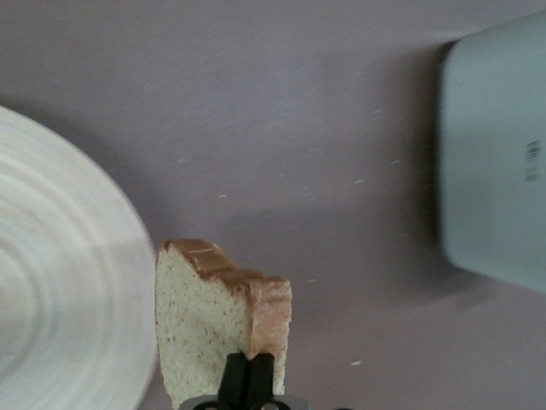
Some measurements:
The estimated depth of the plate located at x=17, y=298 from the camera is 301 mm.
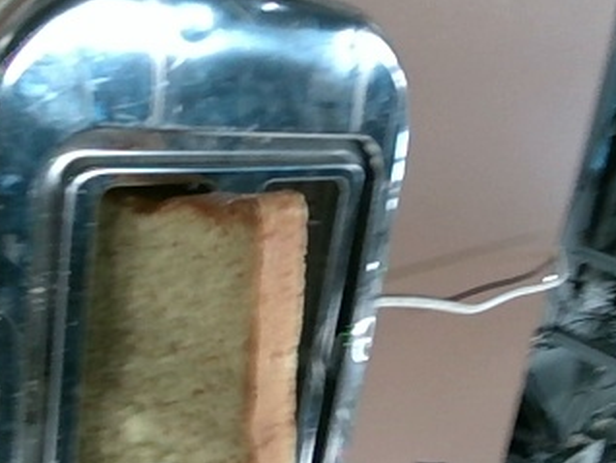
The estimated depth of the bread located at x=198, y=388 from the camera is 196 mm.
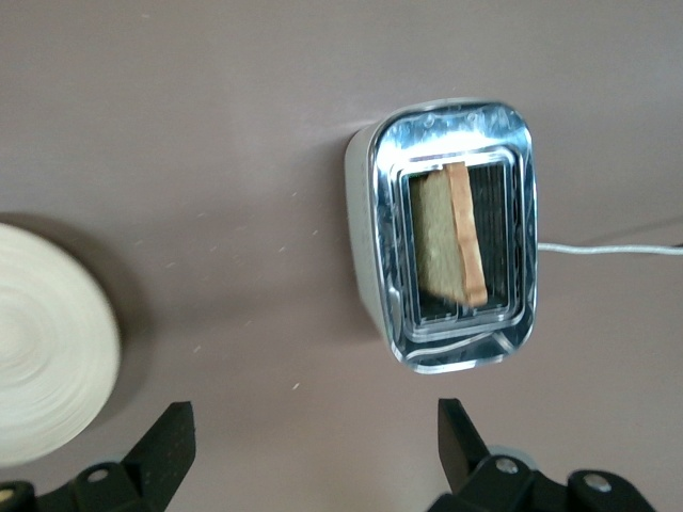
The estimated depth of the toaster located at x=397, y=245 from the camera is 365 mm.
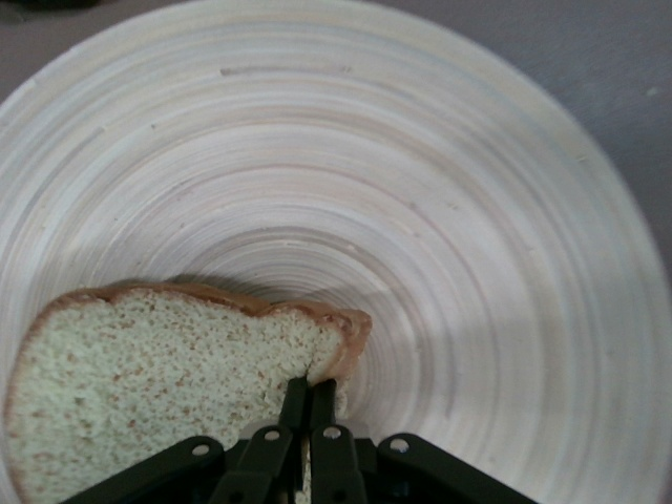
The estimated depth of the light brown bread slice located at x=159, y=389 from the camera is 161 mm.
